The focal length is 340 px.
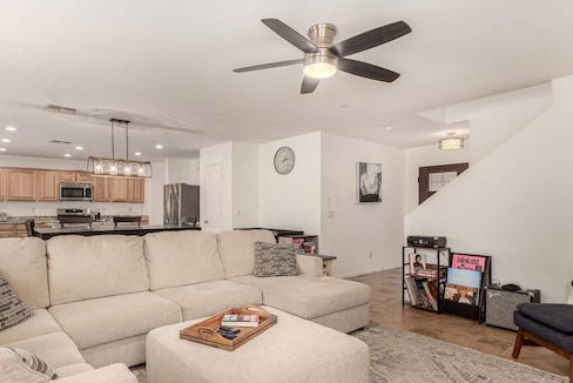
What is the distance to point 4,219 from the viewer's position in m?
6.93

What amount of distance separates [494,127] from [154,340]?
170 inches

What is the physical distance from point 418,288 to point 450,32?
2.90 metres

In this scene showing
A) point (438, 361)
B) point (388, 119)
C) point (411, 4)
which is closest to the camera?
point (411, 4)

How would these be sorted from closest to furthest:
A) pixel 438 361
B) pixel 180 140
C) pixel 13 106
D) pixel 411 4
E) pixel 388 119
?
pixel 411 4
pixel 438 361
pixel 13 106
pixel 388 119
pixel 180 140

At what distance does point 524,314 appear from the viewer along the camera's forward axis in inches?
108

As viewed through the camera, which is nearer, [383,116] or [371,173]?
[383,116]

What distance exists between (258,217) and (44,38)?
4.61 metres

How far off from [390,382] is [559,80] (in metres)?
3.20

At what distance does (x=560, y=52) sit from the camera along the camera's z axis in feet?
9.58

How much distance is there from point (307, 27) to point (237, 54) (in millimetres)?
615

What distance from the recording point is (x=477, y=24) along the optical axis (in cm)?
239

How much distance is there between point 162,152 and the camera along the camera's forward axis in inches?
277

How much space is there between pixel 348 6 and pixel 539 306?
2.56 meters

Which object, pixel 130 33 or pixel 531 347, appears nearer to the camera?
pixel 130 33

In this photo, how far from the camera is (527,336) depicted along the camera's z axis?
108 inches

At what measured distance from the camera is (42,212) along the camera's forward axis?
7.45 meters

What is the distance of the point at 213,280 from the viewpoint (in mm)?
3276

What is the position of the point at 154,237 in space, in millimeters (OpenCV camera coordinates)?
(-1267, 445, 3112)

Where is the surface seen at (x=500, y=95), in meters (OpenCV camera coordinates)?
(2.25, -1.00, 3.93)

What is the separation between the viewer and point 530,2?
7.16 ft

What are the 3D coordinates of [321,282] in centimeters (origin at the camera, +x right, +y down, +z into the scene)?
(32, 88, 329)

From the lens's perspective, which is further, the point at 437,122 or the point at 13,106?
the point at 437,122
